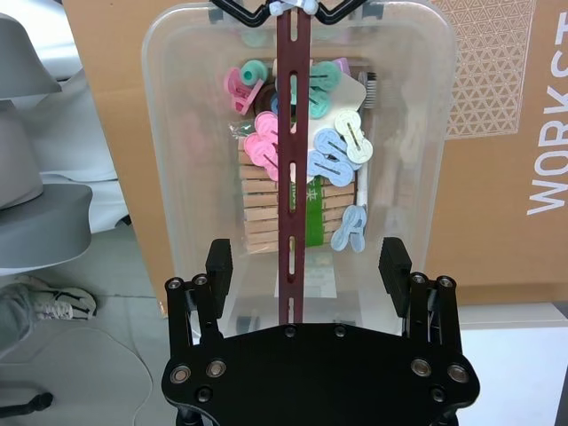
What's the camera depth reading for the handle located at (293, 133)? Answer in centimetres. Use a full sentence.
The z-distance from the camera to the handle located at (293, 133) is 20.0 cm.
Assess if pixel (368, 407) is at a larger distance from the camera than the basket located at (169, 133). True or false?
False
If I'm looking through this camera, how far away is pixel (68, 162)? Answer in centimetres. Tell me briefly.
The camera is separated from pixel (68, 162) by 54.9 cm.
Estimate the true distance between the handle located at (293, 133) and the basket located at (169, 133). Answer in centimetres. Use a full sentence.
The basket located at (169, 133) lies at a distance from the handle located at (293, 133) of about 8.6 cm.
